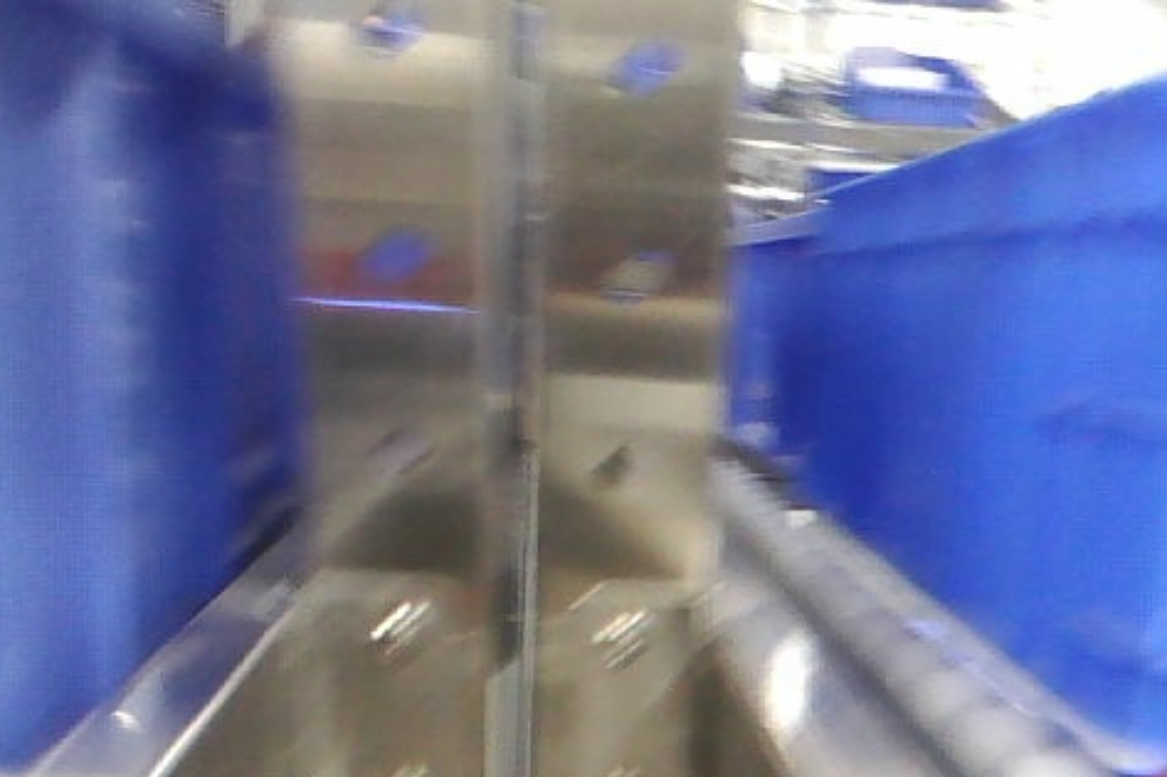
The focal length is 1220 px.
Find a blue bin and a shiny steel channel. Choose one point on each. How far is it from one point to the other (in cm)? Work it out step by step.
Blue bin: pixel (1111, 423), depth ≈ 30.0 cm
Shiny steel channel: pixel (516, 615), depth ≈ 32.9 cm
Difference in the image plane ≈ 15.6 cm
Depth difference = 32.9 - 30.0 = 2.9 cm
Straight-line distance = √(difference in the image plane² + depth difference²) = √(15.6² + 2.9²) = 15.9 cm
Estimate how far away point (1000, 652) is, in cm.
37.0
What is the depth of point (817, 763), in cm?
24.3
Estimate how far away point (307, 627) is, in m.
0.32
